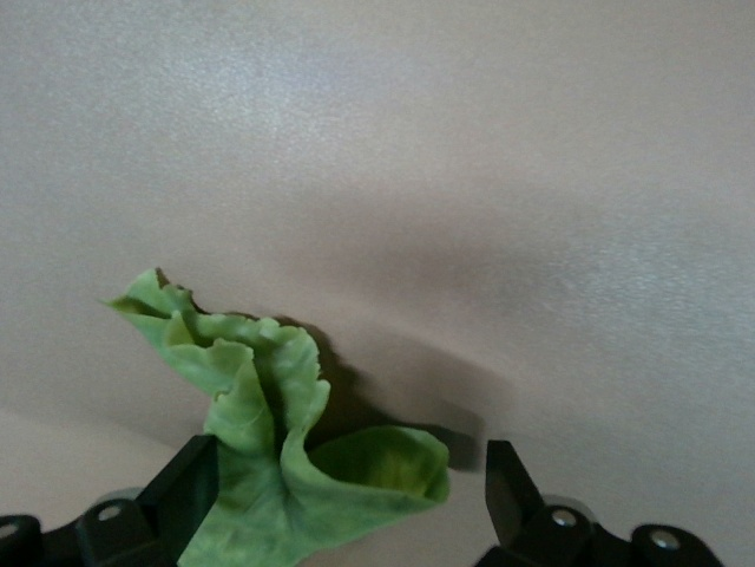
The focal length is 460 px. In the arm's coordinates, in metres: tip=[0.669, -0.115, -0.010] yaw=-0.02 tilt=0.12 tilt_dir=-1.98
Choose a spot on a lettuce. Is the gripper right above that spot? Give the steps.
Lettuce: at (276, 455)
Going straight down, the gripper lands at: (352, 461)
Gap right in the image ≈ -0.021 m
Gap up in the image ≈ 0.013 m
Image right, in the arm's axes = (cos(yaw), sin(yaw)) = (cos(-0.02), sin(-0.02)) = (1.000, -0.020)
Image up, in the arm's axes = (-sin(yaw), cos(yaw)) = (0.020, 1.000)
Move = gap right × image right + gap up × image up = -0.021 × (1.000, -0.020) + 0.013 × (0.020, 1.000) = (-0.021, 0.013) m
Target = tip + move = (0.669, -0.115) + (-0.021, 0.013) = (0.648, -0.102) m
Distance to move = √((-0.021)² + 0.013²) = 0.025 m
Lined up (within 0.02 m)? 0.025 ≥ 0.02, so no
